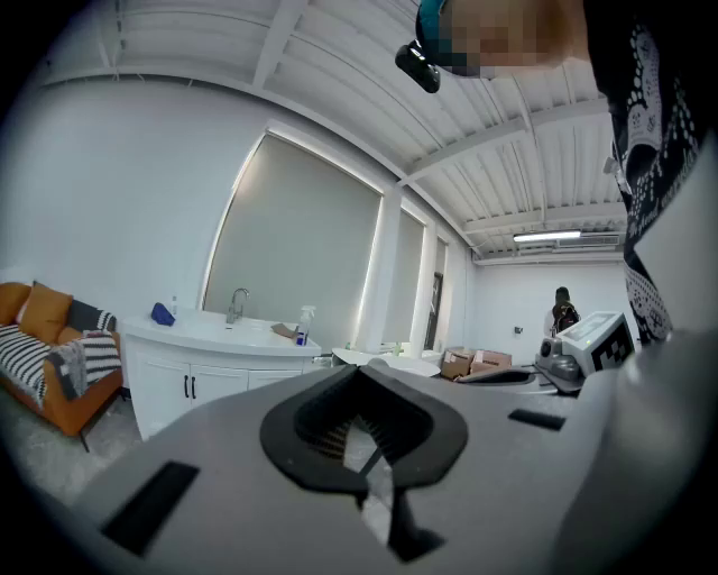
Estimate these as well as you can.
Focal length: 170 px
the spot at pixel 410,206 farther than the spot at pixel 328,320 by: 0.68 metres
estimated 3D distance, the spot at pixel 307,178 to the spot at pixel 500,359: 3.57 metres
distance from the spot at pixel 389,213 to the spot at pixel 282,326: 1.81 metres
